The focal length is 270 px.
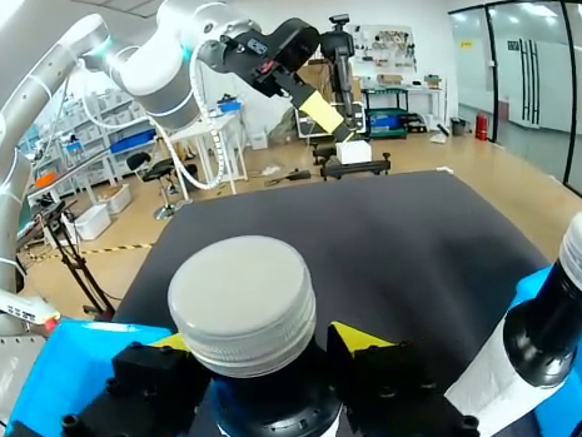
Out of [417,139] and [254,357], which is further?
[417,139]

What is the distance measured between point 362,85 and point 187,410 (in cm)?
430.6

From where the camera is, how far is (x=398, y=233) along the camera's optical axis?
15.78 inches

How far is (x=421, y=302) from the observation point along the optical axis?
0.278 m

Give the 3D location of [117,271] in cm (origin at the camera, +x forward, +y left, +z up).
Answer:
(167.6, 132.3, -38.6)

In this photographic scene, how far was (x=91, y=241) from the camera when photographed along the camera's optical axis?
217.2cm

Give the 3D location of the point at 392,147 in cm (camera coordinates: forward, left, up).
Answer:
(317.6, -131.1, 93.4)

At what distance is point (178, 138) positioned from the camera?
1854 millimetres

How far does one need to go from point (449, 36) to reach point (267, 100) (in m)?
3.507

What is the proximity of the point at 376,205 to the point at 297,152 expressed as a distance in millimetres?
3086

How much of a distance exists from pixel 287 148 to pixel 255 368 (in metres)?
3.727

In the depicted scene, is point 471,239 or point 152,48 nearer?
point 152,48

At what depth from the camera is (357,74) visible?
12.081 feet

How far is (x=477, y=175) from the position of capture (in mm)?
2221

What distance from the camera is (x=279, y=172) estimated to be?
288.0 cm

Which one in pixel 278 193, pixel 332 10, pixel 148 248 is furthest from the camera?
pixel 332 10

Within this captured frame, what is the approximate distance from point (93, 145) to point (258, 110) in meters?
3.058

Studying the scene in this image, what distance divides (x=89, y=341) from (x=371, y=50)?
4.566 meters

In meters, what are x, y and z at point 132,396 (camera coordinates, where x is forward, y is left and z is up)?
(0.056, 0.048, -0.053)

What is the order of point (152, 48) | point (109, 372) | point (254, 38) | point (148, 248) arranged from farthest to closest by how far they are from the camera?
point (148, 248)
point (152, 48)
point (254, 38)
point (109, 372)

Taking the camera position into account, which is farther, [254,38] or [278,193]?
[278,193]

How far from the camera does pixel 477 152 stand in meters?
2.789

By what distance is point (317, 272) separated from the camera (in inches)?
13.87
